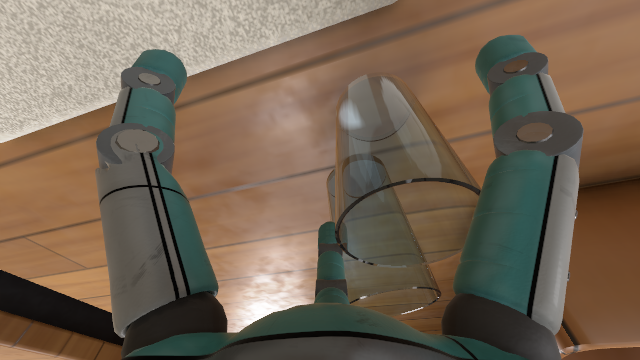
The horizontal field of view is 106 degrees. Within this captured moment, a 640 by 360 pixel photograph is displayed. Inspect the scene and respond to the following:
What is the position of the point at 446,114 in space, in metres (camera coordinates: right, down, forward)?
(0.106, -0.055, 0.203)

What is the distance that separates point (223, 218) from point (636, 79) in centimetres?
39.9

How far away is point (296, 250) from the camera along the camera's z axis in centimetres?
35.7

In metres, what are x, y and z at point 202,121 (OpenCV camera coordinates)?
(-0.103, -0.051, 0.211)

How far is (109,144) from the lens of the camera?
0.207 ft

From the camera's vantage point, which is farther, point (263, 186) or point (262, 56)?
point (263, 186)

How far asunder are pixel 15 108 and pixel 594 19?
414mm

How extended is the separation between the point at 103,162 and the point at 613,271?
336 millimetres

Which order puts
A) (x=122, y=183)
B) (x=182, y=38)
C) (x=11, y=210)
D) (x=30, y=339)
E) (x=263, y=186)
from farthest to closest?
(x=30, y=339) > (x=11, y=210) > (x=263, y=186) > (x=182, y=38) > (x=122, y=183)

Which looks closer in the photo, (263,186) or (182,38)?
(182,38)

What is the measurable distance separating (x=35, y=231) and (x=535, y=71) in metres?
0.540

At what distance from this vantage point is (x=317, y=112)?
0.667 feet

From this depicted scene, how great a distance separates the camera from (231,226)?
318 mm

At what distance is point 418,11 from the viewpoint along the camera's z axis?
0.154 metres

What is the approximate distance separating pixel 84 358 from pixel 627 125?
3.880 ft

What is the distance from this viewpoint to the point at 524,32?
0.161 m

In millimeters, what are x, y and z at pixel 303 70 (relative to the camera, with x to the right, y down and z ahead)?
(-12, -81, 180)

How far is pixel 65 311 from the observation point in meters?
0.705

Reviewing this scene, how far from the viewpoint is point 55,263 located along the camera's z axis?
0.399 metres

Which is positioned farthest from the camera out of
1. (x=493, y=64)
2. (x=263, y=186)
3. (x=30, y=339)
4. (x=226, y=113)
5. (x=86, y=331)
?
(x=86, y=331)

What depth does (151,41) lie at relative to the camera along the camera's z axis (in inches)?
5.99

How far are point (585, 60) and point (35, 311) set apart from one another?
3.768 feet

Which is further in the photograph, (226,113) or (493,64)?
(226,113)
